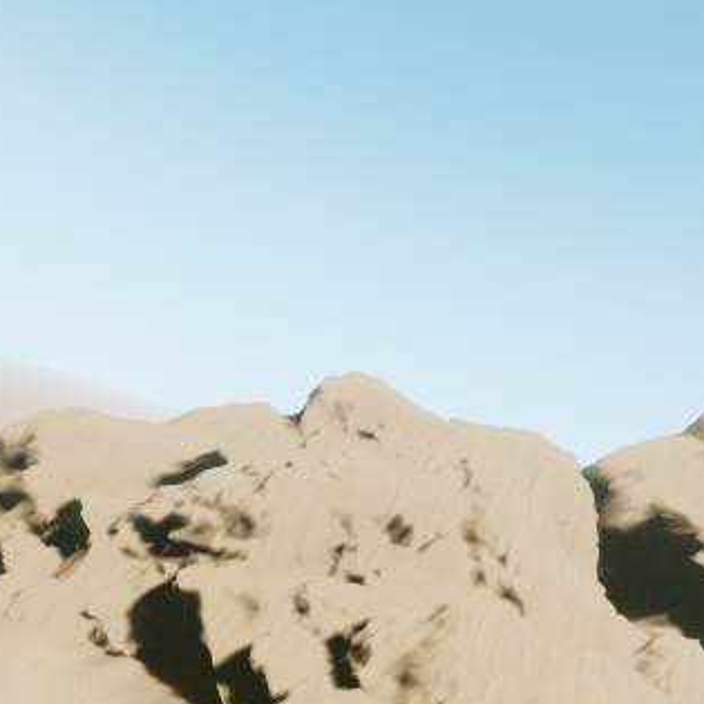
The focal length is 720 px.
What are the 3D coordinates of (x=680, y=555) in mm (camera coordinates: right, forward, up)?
(30155, 68869, -19553)

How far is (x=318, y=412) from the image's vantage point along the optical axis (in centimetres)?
6834

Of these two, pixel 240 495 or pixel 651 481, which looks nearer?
pixel 240 495

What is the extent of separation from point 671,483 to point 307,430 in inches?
1384

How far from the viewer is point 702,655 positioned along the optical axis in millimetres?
57178

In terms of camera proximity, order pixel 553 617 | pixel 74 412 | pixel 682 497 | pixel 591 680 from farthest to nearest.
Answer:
pixel 74 412 → pixel 682 497 → pixel 553 617 → pixel 591 680

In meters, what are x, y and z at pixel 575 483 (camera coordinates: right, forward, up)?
(21.38, 71.94, -13.51)

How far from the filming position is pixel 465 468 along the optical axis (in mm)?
60747

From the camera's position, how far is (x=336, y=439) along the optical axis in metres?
66.0

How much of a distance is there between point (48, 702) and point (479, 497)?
118ft

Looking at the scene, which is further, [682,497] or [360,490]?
[682,497]

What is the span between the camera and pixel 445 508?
56832 millimetres

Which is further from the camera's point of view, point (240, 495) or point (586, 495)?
point (586, 495)

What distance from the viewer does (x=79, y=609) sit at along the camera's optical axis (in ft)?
158

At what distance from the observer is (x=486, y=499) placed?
2274 inches

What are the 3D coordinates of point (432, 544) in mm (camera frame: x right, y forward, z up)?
(6187, 55458, -15362)

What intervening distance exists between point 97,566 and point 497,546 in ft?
103

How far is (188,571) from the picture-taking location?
161ft

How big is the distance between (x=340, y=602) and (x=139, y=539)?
833 inches

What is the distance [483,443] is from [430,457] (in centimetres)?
1001

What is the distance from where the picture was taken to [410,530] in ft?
181

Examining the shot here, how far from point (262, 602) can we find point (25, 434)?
41682 mm

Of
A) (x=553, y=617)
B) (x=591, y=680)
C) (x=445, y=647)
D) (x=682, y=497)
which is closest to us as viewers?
(x=445, y=647)
